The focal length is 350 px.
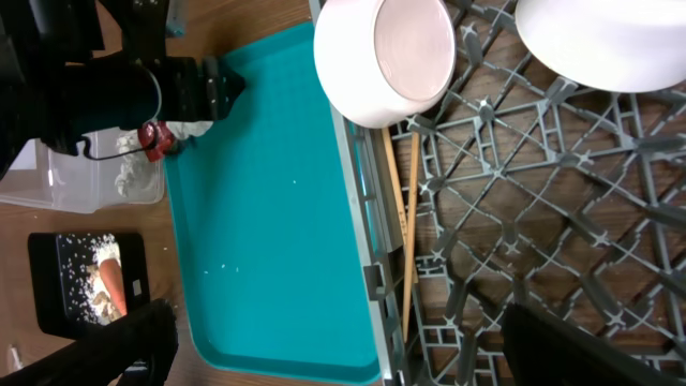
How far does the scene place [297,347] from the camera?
17.23 inches

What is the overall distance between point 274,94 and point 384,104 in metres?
0.208

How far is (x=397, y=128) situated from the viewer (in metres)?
0.351

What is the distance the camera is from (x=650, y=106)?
0.881 feet

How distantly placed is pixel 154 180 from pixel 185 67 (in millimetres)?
230

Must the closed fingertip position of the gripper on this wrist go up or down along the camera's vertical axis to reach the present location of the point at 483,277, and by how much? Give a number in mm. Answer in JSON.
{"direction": "down", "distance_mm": 47}

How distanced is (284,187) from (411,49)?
235 mm

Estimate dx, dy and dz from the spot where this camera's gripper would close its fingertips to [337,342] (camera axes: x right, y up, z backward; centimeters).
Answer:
(-0.3, -14.4, -31.6)

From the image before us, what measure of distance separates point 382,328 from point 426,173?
0.496 feet

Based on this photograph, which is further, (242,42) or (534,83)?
(242,42)

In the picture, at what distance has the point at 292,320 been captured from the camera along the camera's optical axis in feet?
1.434

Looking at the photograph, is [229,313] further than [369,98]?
Yes

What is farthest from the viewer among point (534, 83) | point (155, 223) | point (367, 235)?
point (155, 223)

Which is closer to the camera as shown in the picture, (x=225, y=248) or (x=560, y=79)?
(x=560, y=79)

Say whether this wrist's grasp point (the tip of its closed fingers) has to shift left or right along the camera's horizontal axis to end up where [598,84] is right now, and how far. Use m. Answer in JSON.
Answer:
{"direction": "right", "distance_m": 0.162}

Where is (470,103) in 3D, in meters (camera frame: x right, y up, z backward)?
(0.120, 0.081, -0.320)

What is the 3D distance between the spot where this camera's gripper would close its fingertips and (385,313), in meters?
0.214

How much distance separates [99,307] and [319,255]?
465 mm

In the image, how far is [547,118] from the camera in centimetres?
29.9

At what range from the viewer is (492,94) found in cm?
31.9

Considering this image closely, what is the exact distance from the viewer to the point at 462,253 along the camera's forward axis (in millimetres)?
337

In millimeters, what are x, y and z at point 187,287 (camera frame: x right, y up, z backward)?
(-220, -139, -499)

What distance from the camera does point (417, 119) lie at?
275 mm

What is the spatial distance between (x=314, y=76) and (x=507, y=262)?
28.1 centimetres

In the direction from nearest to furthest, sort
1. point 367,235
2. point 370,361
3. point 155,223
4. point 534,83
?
point 367,235 < point 534,83 < point 370,361 < point 155,223

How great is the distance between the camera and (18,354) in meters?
0.766

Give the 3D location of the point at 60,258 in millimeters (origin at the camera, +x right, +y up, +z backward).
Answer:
(-532, -129, -656)
